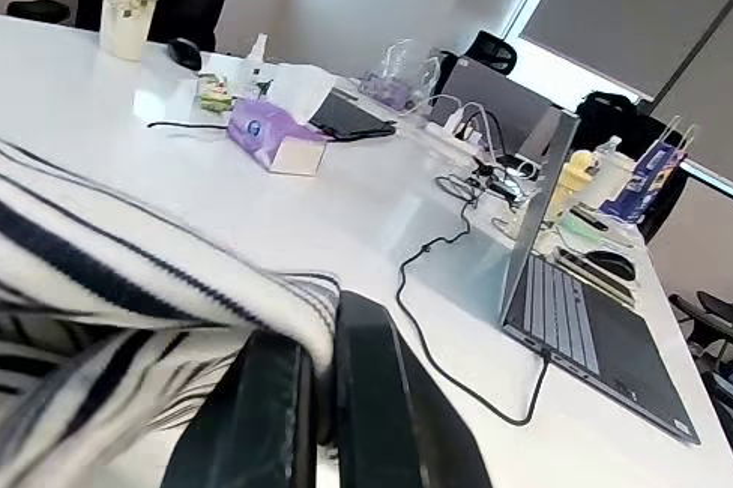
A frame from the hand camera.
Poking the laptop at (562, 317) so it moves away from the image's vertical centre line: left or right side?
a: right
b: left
b
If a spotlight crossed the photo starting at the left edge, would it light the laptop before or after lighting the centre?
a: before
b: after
b
